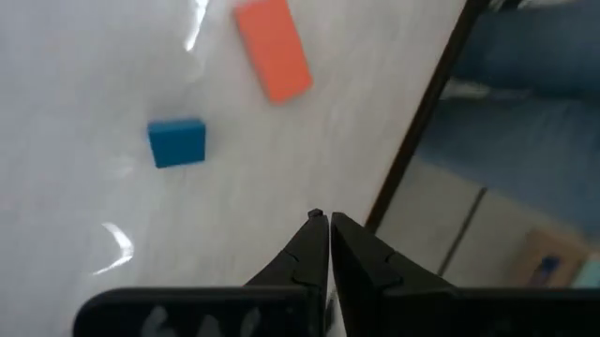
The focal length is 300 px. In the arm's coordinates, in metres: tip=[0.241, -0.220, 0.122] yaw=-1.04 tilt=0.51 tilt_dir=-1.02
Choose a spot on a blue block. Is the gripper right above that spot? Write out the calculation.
Blue block: pixel (178, 136)
Spot straight below the gripper: (234, 149)
Offset right in the image: about -0.035 m
Offset up in the image: about 0.015 m
Image right, in the arm's axes = (cos(yaw), sin(yaw)) = (cos(-1.04), sin(-1.04)) = (0.506, -0.862)
Image up, in the arm's axes = (-sin(yaw), cos(yaw)) = (0.862, 0.506)
Move = offset right * image right + offset up * image up = -0.035 * (0.506, -0.862) + 0.015 * (0.862, 0.506) = (-0.005, 0.038) m
Target = tip + move = (0.241, -0.220) + (-0.005, 0.038) = (0.236, -0.182) m
Distance to move = sqrt((-0.005)^2 + 0.038^2) = 0.038 m
Lined up (within 0.02 m)? 0.038 >= 0.02, so no
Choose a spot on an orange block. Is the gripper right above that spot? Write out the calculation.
Orange block: pixel (263, 15)
Spot straight below the gripper: (234, 149)
Offset right in the image: about 0.019 m
Offset up in the image: about 0.082 m
Image right, in the arm's axes = (cos(yaw), sin(yaw)) = (cos(-1.04), sin(-1.04)) = (0.506, -0.862)
Image up, in the arm's axes = (-sin(yaw), cos(yaw)) = (0.862, 0.506)
Move = offset right * image right + offset up * image up = 0.019 * (0.506, -0.862) + 0.082 * (0.862, 0.506) = (0.080, 0.025) m
Target = tip + move = (0.241, -0.220) + (0.080, 0.025) = (0.321, -0.195) m
Distance to move = sqrt(0.080^2 + 0.025^2) = 0.084 m
Lined up (within 0.02 m)? 0.084 >= 0.02, so no
